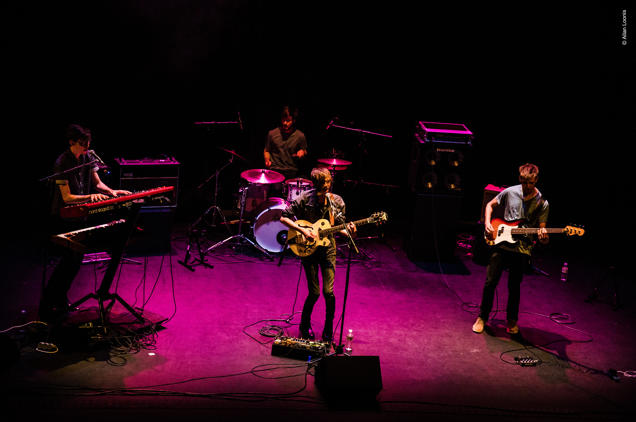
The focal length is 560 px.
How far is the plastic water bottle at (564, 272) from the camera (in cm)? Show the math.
Edge pixels: (565, 262), (563, 280)
Actual size ≈ 25.2 cm
Size in pixels = √((565 − 563)² + (280 − 262)²) = 18 px
Depth = focal length × actual size ÷ size in pixels = 560 × 25.2 ÷ 18 = 784.0 cm
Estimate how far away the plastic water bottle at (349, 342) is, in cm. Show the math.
Edge pixels: (351, 329), (347, 354)
Actual size ≈ 24.1 cm
Size in pixels = √((351 − 347)² + (354 − 329)²) = 25 px
Depth = focal length × actual size ÷ size in pixels = 560 × 24.1 ÷ 25 = 539.8 cm
